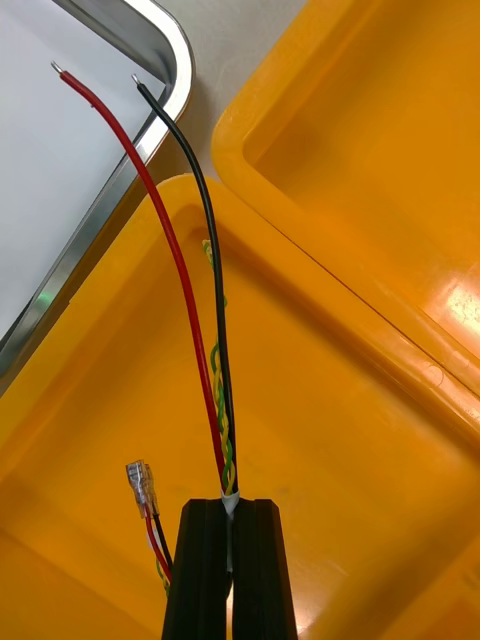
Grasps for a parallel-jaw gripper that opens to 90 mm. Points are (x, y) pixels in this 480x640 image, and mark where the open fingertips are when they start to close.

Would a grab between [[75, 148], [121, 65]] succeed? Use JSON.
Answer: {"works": true}

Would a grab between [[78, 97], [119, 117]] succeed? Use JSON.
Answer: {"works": false, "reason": "finger_hits_object"}

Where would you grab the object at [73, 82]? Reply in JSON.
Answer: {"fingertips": [[83, 124], [114, 91]]}

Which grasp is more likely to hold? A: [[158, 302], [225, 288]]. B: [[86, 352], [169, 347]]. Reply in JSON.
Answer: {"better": "A", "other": "misses"}

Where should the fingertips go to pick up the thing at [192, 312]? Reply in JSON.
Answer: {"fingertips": [[173, 314], [215, 307]]}

